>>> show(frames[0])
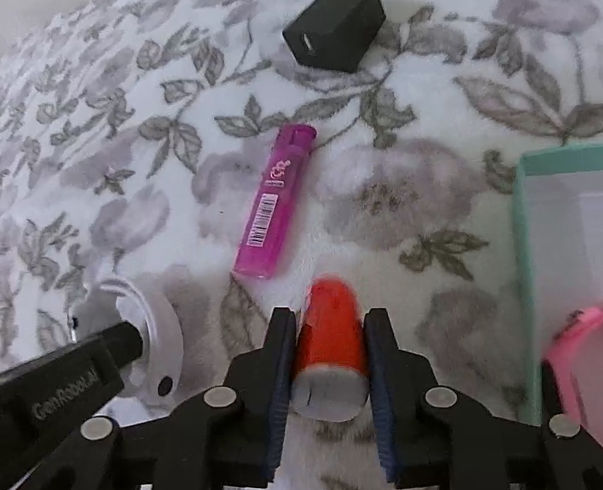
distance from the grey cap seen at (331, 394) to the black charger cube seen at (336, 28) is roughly 19cm
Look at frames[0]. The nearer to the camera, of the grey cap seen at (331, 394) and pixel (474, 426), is pixel (474, 426).
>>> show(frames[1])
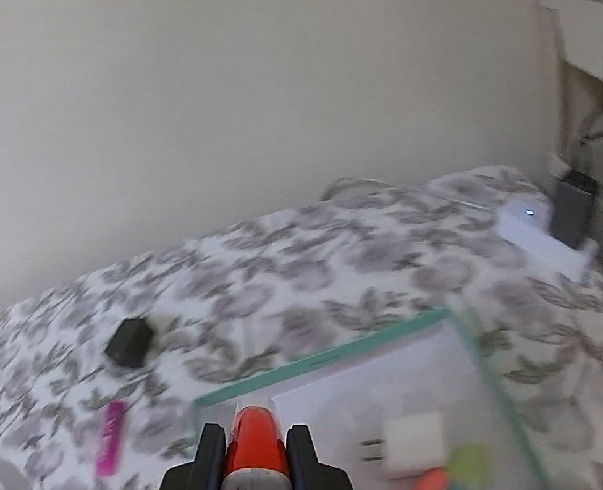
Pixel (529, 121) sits 50cm from the camera.
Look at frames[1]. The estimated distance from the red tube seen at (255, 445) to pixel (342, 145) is 48cm.
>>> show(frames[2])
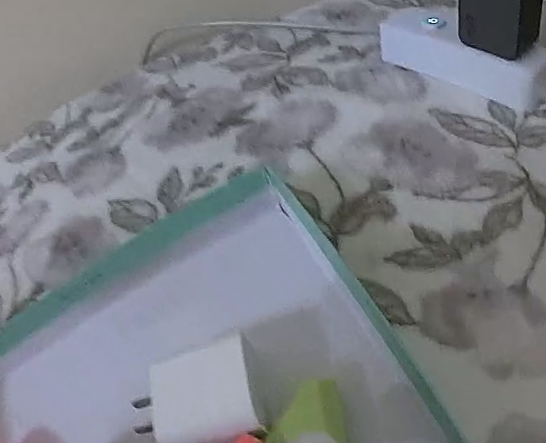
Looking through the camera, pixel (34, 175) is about 39cm away.
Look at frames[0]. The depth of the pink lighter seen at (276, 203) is 19cm.
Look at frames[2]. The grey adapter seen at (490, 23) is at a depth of 27cm.
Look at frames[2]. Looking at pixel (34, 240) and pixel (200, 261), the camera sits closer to pixel (200, 261).
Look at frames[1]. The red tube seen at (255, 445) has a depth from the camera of 9cm.
